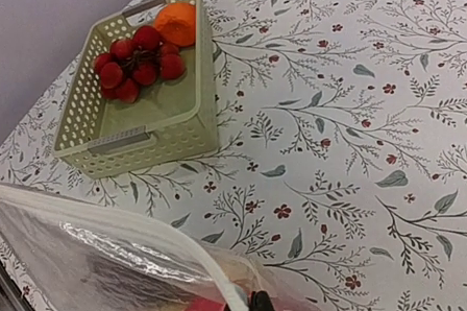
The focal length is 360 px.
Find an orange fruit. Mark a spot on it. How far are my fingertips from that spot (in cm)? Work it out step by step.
Where the fingertips would meet: pixel (249, 304), depth ≈ 9.3 cm
Orange fruit: pixel (176, 19), depth ≈ 52.6 cm
Ahead = object depth - fingertip depth = 52.6 - 9.3 = 43.3 cm
Right of the fingertips ≈ -10.6 cm
Down from the fingertips ≈ -21.1 cm
Distance = √(ahead² + right² + down²) = √(43.3² + (-10.6)² + (-21.1)²) = 49.3 cm
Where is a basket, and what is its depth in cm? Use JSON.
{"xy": [107, 139], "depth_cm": 38.4}
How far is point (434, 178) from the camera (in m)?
0.330
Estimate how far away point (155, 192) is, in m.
0.424
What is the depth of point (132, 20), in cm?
60.4
